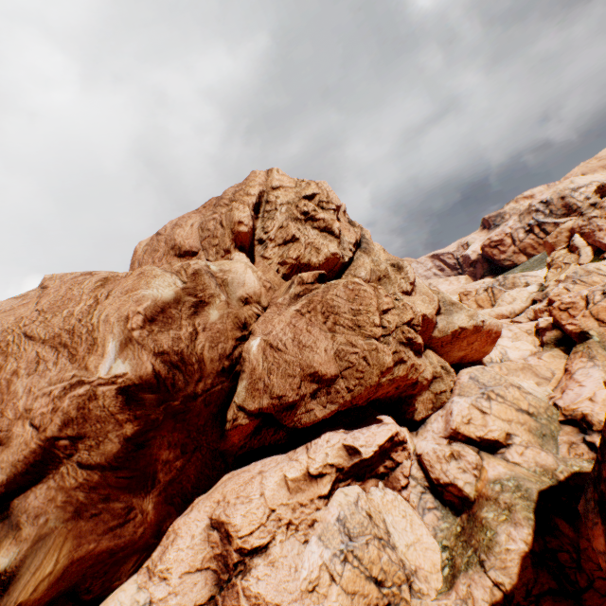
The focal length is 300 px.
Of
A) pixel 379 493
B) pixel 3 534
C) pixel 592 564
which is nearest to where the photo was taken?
pixel 3 534

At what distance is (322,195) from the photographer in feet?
87.6

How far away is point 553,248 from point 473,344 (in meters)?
28.3

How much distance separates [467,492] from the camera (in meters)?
19.3

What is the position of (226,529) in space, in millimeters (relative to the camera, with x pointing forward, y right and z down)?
(15164, -3815, 11349)

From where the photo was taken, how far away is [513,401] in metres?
22.1

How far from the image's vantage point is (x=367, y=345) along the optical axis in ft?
63.5

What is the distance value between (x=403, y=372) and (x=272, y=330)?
10.0 meters

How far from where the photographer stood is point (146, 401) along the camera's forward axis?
13930mm

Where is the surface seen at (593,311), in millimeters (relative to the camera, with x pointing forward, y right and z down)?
(26125, 25023, 776)

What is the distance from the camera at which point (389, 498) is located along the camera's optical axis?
1989cm

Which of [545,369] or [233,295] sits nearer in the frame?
[233,295]

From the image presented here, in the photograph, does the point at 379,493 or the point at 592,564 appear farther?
the point at 379,493

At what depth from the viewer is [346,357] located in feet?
63.0

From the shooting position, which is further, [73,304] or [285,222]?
[285,222]

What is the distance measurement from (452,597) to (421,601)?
166 centimetres

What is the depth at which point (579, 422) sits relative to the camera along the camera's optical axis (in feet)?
67.5

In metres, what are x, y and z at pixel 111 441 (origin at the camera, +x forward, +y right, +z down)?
(12.78, -8.09, 5.85)

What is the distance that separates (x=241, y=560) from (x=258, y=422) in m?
7.19

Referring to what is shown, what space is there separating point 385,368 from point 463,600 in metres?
12.3

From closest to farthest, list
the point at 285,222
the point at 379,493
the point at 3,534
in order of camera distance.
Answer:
the point at 3,534
the point at 379,493
the point at 285,222

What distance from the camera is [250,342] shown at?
64.8 ft

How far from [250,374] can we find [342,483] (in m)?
8.94
